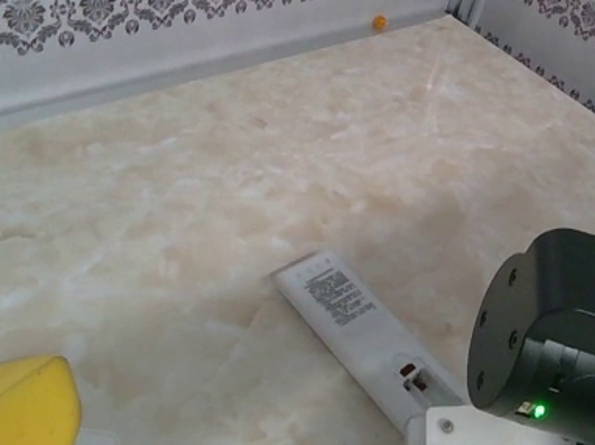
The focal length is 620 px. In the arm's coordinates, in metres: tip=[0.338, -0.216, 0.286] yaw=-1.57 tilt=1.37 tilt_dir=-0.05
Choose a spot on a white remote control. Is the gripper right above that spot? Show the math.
White remote control: pixel (352, 311)
Where the gripper would land: below the image
Offset right in the image ≈ 0.038 m
Offset up in the image ≈ 0.213 m
Image right, in the arm's axes = (cos(yaw), sin(yaw)) = (cos(-1.57), sin(-1.57)) = (0.001, -1.000)
Image up, in the arm's axes = (-sin(yaw), cos(yaw)) = (1.000, 0.001)
Move = offset right · image right + offset up · image up = 0.038 · (0.001, -1.000) + 0.213 · (1.000, 0.001) = (0.213, -0.038) m
Goal = tip + move = (0.338, -0.216) + (0.213, -0.038) = (0.551, -0.254) m
Length of the move = √(0.213² + (-0.038)²) = 0.216 m
Lined up (within 0.02 m)? 0.216 ≥ 0.02, so no
